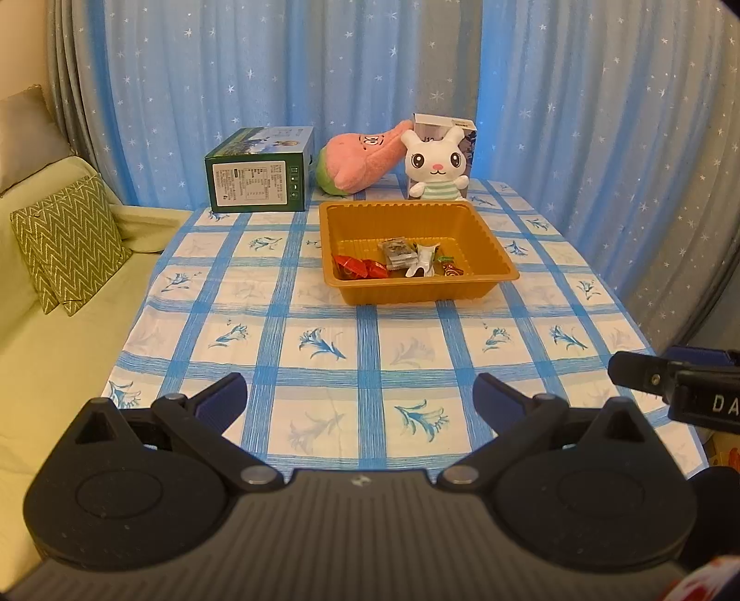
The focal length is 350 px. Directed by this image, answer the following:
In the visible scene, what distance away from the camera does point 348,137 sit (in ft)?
2.332

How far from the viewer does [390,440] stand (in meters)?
0.327

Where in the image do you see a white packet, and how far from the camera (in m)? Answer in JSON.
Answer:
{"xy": [423, 260], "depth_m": 0.522}

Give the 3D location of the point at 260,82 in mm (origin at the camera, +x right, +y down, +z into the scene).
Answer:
(-286, -603, 828)

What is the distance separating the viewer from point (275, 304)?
0.474 meters

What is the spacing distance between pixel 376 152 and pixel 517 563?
0.747 metres

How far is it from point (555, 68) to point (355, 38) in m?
0.533

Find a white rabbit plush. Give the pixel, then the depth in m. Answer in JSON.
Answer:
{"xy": [434, 164], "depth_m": 0.620}

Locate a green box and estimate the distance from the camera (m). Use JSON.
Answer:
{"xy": [259, 175], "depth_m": 0.630}

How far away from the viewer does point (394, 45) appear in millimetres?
753

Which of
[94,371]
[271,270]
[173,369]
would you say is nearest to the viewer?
[173,369]

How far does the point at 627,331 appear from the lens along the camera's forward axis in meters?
0.445

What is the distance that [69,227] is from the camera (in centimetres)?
82.4

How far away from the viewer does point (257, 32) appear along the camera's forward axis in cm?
72.5

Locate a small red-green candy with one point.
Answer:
(452, 269)

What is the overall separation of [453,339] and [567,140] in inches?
29.23

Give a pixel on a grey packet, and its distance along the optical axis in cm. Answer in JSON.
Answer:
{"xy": [396, 253], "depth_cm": 52.0}

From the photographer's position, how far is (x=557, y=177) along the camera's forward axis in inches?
33.23

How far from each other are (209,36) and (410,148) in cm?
75.4

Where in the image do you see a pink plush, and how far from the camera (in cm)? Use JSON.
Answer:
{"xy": [358, 159], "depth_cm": 68.4}

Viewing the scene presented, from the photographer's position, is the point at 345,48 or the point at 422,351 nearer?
the point at 422,351

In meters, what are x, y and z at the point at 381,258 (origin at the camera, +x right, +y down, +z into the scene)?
(0.034, -0.056, 0.562)

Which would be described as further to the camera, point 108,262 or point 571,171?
point 108,262
